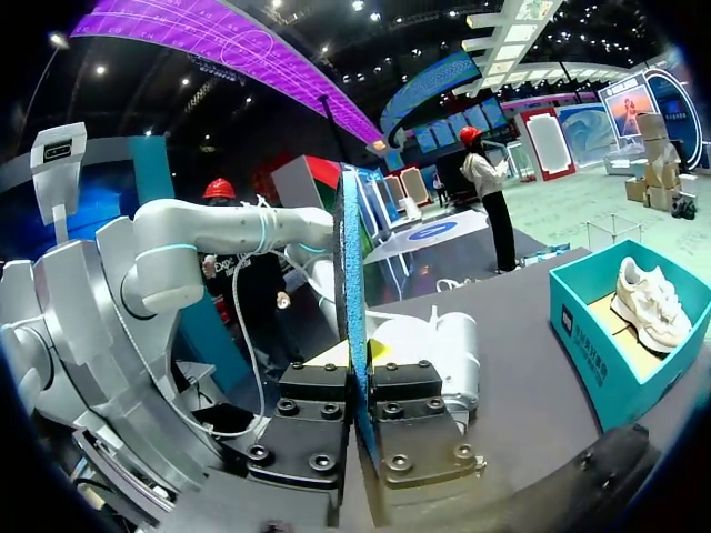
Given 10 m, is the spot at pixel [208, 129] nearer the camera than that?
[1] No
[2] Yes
[2] Yes
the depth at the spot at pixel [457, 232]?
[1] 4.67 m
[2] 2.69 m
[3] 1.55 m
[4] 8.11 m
[1] 4.67 m
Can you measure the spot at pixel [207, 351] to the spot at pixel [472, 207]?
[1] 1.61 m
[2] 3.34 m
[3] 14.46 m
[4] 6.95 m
[4] 6.95 m
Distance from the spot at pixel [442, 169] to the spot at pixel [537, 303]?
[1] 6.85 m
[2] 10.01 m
[1] 6.85 m
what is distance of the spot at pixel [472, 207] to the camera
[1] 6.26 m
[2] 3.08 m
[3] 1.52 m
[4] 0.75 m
[1] 6.26 m
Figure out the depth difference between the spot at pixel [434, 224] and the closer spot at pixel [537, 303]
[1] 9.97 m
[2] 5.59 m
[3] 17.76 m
[2] 5.59 m
